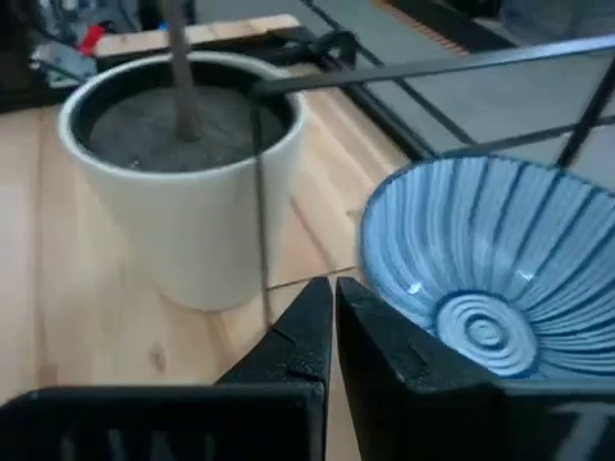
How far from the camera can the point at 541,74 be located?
2.57 m

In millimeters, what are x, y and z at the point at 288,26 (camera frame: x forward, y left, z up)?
(683, 30, 337)

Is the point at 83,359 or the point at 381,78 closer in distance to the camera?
the point at 381,78

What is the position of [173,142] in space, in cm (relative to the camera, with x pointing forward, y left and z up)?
(23.7, 7.7, 5.0)

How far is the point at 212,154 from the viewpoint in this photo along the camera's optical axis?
0.764ft

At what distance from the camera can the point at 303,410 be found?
0.110 ft

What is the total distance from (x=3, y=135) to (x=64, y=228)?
0.19m

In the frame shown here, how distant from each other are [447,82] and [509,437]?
8.864ft

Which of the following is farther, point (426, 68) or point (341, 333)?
point (426, 68)

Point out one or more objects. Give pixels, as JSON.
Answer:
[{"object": "blue-white striped bowl", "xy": [496, 282]}]

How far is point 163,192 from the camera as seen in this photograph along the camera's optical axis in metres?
0.20

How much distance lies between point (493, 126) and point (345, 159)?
6.433ft

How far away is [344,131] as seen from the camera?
1.600 feet

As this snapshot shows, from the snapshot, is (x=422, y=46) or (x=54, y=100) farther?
(x=422, y=46)

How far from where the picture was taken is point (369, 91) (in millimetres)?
536

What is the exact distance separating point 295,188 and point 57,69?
0.33m

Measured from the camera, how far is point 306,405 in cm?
3.4

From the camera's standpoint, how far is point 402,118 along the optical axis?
50.4 cm
